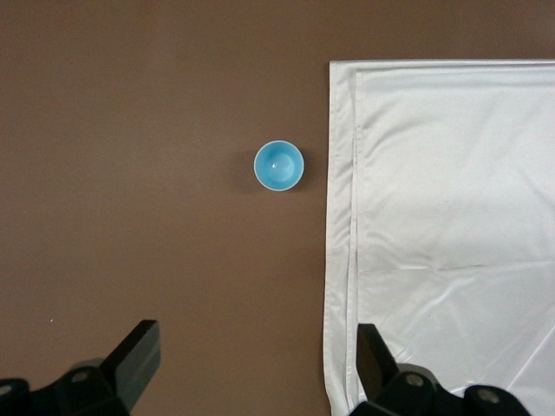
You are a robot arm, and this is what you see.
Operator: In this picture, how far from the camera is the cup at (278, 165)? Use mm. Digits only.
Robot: 595
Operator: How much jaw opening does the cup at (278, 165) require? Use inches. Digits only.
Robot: 3.4
